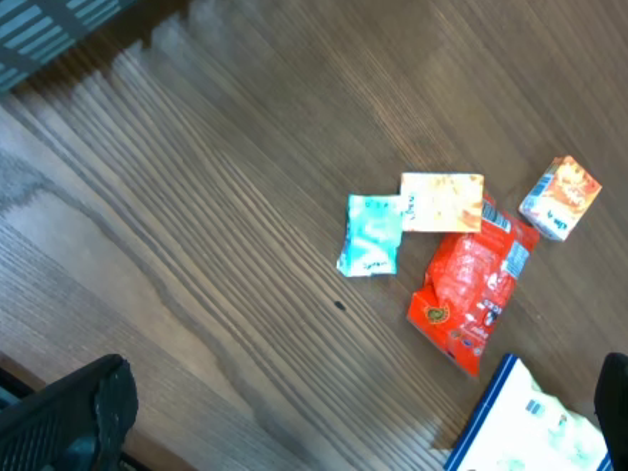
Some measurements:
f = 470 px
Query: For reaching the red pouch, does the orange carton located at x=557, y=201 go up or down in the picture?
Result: down
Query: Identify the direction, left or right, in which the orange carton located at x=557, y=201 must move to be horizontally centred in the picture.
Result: left
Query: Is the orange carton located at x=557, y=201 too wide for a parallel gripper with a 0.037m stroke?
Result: yes
